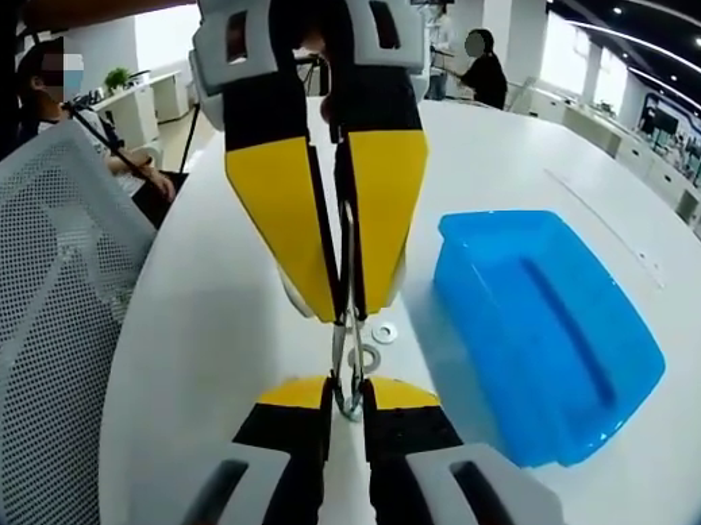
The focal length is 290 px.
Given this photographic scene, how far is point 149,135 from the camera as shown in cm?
251.2

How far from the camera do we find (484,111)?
0.685 metres

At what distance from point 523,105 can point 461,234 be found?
13.119ft

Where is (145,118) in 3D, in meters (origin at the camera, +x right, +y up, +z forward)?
(-2.362, 1.618, 2.338)

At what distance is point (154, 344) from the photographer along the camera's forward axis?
0.155 m

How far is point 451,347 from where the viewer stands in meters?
0.169

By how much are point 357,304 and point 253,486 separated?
5.3cm

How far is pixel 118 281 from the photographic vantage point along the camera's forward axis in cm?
19.6

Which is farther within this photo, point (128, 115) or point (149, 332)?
point (128, 115)

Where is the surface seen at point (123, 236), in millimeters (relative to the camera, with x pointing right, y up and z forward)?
(-214, 21, 207)

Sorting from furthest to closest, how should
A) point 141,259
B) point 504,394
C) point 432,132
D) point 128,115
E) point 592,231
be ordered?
1. point 128,115
2. point 432,132
3. point 592,231
4. point 141,259
5. point 504,394

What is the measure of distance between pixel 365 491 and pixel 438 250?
191 mm

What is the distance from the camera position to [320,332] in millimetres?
175

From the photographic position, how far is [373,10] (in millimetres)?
66

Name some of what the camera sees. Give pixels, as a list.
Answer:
- tweezers (357,340)

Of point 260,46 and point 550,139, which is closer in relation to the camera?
point 260,46

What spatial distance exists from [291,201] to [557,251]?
0.224 metres

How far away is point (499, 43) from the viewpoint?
9.032 ft
